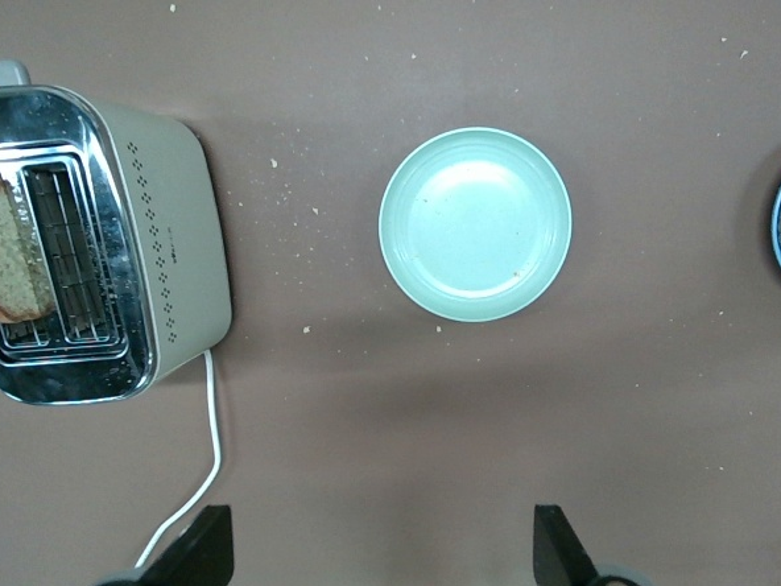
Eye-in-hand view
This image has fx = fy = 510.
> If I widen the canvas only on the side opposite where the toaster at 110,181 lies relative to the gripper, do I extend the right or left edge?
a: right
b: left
a: right
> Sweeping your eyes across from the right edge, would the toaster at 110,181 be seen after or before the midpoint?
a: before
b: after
b: after
